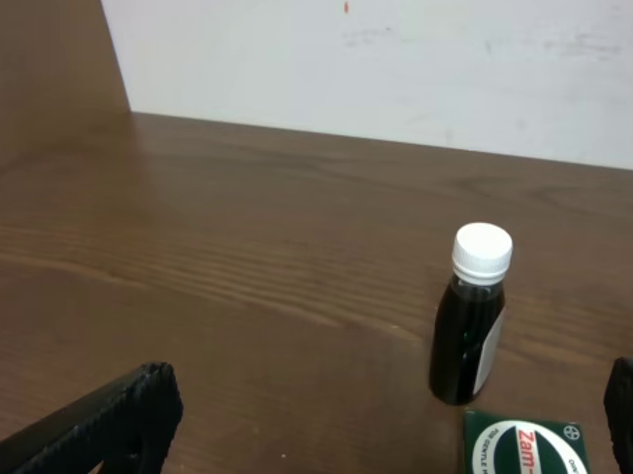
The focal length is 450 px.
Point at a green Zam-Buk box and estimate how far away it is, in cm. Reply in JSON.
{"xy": [511, 446], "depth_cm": 22.6}
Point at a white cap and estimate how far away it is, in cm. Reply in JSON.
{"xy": [483, 243], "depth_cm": 23.0}
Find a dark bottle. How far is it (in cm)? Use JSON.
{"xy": [473, 300], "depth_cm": 23.8}
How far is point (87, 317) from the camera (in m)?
0.329
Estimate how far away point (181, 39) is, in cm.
62.4
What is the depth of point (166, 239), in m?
0.416
